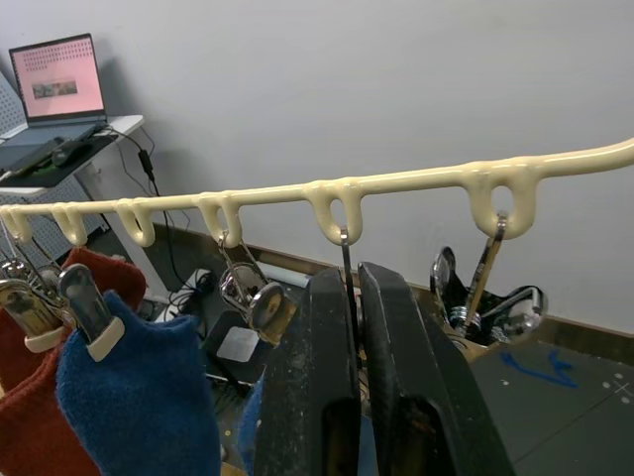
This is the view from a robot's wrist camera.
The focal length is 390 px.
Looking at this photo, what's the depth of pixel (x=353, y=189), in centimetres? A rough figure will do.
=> The depth is 10 cm.
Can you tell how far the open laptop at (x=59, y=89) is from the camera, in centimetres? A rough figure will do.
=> Roughly 112 cm.
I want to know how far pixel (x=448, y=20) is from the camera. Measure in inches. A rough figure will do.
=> Pixel (x=448, y=20) sits about 26 in away.
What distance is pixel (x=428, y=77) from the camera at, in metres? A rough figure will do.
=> I'd estimate 0.74 m.
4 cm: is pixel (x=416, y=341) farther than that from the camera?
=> Yes.
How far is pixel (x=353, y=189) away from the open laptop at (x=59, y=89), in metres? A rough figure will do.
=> Close to 1.35 m.
